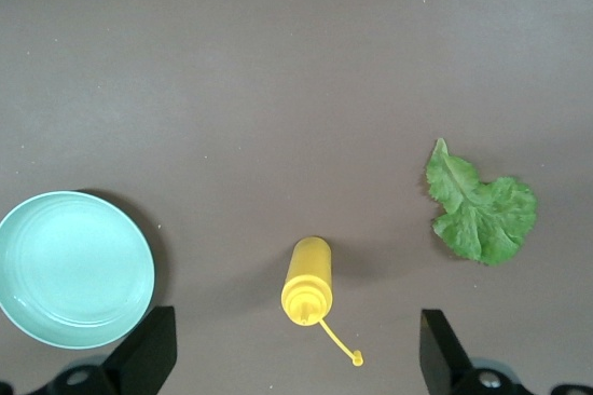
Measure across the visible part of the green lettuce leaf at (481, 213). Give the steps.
Physical size ~ 13.9 cm
Edges: (429, 185), (524, 237)
Apparent size = sqrt((524 - 429)**2 + (237 - 185)**2) = 108 px
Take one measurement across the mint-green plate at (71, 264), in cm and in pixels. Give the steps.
Physical size ~ 19.3 cm
Edges: (37, 337), (105, 202)
Apparent size = sqrt((105 - 37)**2 + (337 - 202)**2) = 151 px
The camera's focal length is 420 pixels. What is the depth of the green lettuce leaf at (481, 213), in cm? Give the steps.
Depth = focal length * physical size / apparent size = 420 * 13.9 / 108 = 54.1 cm
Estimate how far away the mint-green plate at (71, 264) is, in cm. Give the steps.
Depth = focal length * physical size / apparent size = 420 * 19.3 / 151 = 53.7 cm
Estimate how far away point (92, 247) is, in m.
0.51
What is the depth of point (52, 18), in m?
0.48
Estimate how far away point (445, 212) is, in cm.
51.9
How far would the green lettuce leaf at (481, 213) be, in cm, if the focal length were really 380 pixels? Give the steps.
Depth = focal length * physical size / apparent size = 380 * 13.9 / 108 = 48.9 cm
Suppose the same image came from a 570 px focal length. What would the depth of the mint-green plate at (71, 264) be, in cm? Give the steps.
Depth = focal length * physical size / apparent size = 570 * 19.3 / 151 = 72.9 cm
